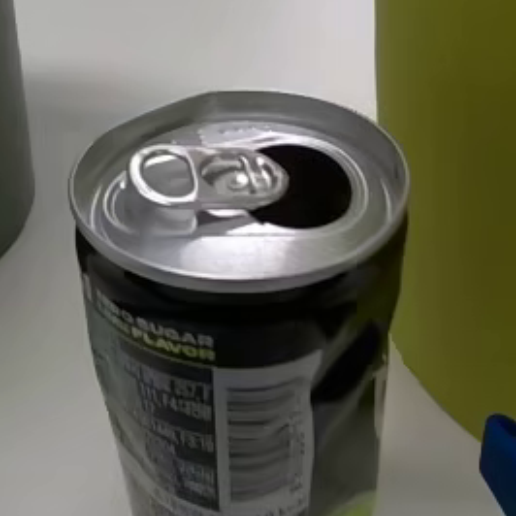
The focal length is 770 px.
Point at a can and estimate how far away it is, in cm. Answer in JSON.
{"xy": [241, 295], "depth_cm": 10.0}
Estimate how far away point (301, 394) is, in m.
0.112
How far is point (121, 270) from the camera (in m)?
0.104
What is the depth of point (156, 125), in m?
0.129
